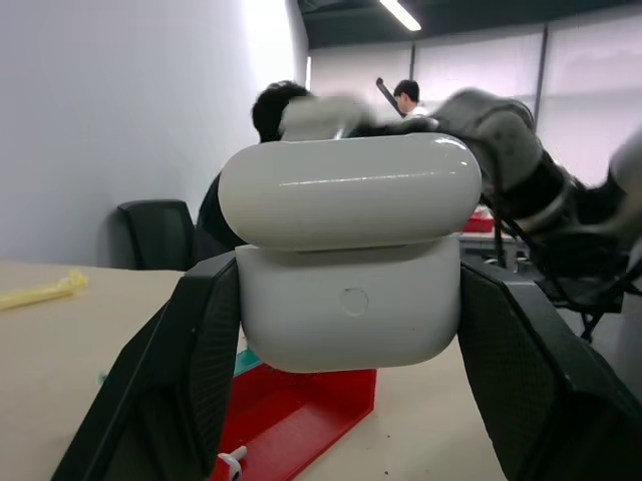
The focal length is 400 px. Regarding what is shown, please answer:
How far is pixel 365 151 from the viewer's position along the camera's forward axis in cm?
8.2

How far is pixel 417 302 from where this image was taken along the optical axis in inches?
3.37

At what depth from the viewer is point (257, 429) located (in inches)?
11.94

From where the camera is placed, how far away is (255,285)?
0.290 feet

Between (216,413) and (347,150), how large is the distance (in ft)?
0.187

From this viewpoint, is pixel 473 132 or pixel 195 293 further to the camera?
pixel 473 132

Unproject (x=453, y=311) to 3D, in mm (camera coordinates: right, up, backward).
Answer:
(30, -15, -87)

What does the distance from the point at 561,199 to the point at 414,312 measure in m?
0.311

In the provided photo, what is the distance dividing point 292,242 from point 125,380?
39 mm

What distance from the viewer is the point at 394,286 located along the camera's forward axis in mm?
86

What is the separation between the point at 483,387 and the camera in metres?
0.079

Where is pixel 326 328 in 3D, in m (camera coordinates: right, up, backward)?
(0.001, -0.019, -0.087)

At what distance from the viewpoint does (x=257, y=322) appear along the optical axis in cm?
8.8

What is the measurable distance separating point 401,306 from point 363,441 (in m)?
0.275

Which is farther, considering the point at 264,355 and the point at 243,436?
the point at 243,436

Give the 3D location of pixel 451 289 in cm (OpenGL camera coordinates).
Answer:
(2.9, -1.0, -8.7)

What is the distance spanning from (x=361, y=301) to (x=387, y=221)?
0.74 inches

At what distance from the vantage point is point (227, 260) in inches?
3.59

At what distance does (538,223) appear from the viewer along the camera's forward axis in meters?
0.342

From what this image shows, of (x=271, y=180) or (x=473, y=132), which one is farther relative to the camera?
(x=473, y=132)
